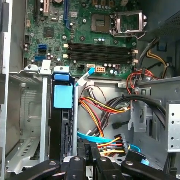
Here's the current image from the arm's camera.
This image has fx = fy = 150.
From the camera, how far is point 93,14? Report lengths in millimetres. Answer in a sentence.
From the viewpoint of this photo, point 93,14 is 325 millimetres away.
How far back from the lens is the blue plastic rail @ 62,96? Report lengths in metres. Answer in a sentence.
The blue plastic rail @ 62,96 lies at roughly 0.170 metres from the camera.
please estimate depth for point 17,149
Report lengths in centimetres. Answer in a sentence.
From the lens, point 17,149 is about 23.0 centimetres away.
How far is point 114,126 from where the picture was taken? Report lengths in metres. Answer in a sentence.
Looking through the camera, point 114,126 is about 0.342 metres away.
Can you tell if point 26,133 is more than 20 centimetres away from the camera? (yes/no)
Yes
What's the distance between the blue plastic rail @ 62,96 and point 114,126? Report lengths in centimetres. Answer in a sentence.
Going straight from the blue plastic rail @ 62,96 to point 114,126 covers 20.6 centimetres.
